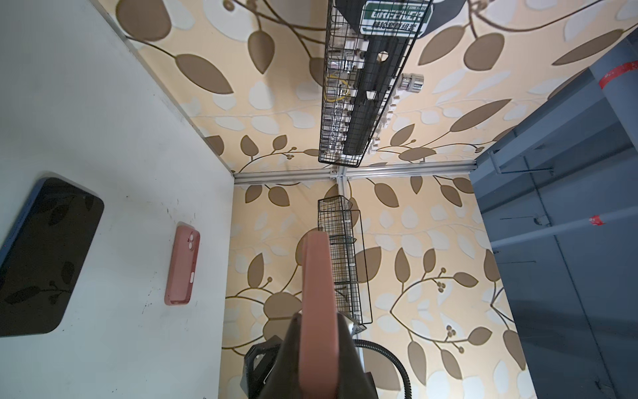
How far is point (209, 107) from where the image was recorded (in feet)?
1.802

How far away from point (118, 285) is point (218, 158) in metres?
0.434

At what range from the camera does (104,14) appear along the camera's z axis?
345mm

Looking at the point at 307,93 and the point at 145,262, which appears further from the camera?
the point at 307,93

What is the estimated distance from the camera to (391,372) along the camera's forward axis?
678mm

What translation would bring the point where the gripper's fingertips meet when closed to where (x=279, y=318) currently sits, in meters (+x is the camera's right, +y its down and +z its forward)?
(-0.128, 0.315, 0.642)

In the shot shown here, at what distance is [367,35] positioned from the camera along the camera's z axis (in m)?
0.251

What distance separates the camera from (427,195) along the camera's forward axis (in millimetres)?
873

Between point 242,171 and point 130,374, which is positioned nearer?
point 130,374

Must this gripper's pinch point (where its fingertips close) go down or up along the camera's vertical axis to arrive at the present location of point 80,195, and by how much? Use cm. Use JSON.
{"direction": "up", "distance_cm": 5.6}

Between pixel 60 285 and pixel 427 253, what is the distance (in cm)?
87.9

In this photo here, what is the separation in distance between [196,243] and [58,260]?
0.926ft

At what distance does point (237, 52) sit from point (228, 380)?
0.830 m

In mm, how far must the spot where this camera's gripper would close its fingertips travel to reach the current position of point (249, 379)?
226

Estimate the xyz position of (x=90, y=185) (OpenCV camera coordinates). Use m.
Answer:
(-0.304, -0.019, 0.296)

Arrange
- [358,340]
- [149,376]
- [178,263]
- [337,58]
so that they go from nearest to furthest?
[337,58]
[358,340]
[149,376]
[178,263]

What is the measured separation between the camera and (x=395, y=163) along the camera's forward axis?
866 mm

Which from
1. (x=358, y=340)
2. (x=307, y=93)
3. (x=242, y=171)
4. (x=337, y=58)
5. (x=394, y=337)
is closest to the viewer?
(x=337, y=58)

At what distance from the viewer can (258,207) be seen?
861mm

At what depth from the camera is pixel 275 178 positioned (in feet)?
2.875

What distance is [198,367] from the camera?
0.522 m

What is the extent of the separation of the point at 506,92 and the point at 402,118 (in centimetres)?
24.9

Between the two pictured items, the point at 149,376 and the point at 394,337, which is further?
the point at 394,337

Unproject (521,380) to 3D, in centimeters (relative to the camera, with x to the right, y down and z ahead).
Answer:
(61.5, 50.9, 66.9)

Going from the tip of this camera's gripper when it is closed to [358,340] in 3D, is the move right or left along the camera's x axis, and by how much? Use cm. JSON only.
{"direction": "right", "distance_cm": 5.9}

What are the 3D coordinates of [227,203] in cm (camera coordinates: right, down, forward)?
(-30.6, 1.2, 74.4)

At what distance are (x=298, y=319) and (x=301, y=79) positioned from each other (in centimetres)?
50.1
